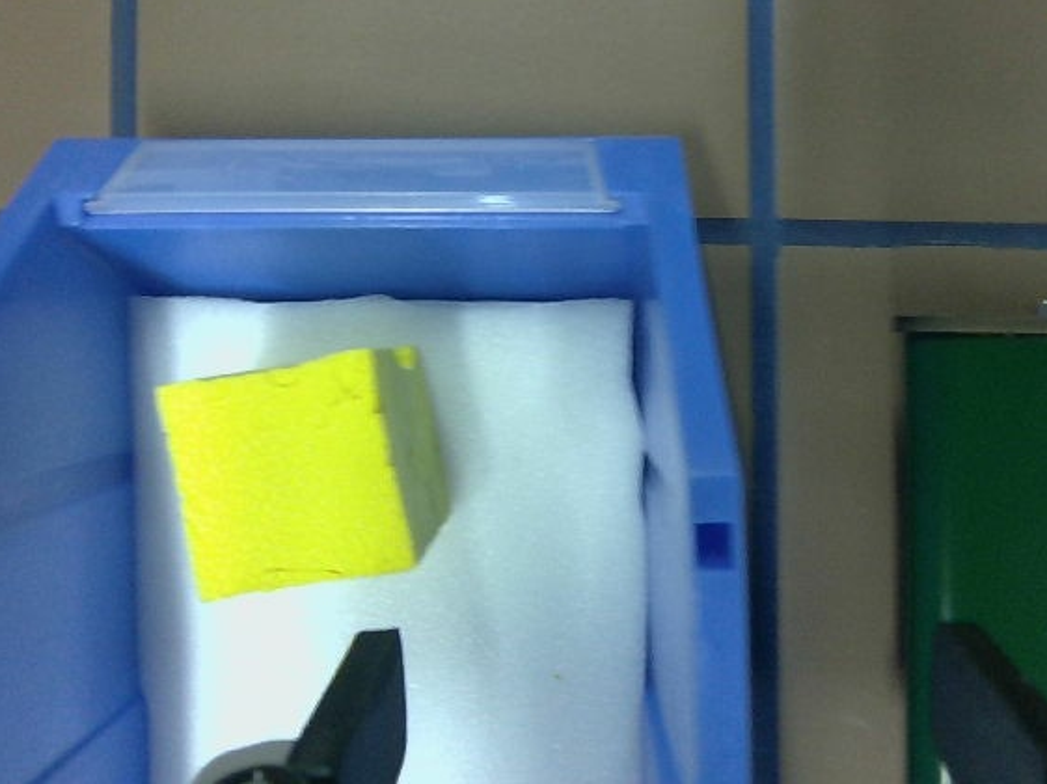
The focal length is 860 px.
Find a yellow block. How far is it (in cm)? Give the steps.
Pixel: (310, 472)
Edge pixels: (181, 496), (439, 448)
Size in the image = √((439 - 181)² + (496 - 448)²) = 262 px
Real size ≈ 7.3 cm
Depth = focal length · real size / size in the image = 860 · 7.3 / 262 = 24.0 cm
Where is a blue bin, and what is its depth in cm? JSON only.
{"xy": [114, 220], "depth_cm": 25.4}
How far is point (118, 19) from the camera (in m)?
0.324
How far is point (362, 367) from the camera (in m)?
0.231
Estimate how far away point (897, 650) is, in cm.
29.9
